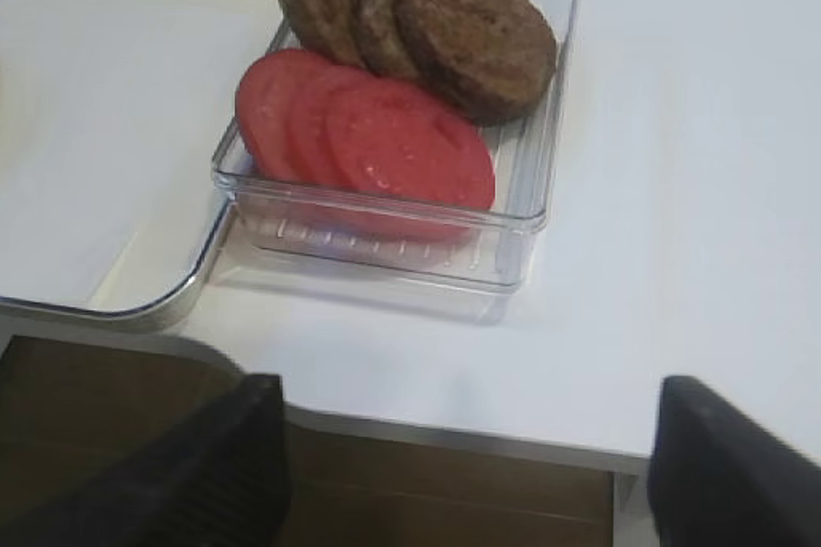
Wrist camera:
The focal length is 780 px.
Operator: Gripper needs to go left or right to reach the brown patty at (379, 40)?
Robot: left
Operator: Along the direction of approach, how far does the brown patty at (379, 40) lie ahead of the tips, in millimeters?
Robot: 269
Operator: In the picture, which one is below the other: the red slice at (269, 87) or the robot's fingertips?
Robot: The robot's fingertips
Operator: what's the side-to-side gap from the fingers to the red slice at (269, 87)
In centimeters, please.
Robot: left: 8.4
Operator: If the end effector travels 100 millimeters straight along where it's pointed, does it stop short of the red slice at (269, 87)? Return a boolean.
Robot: True
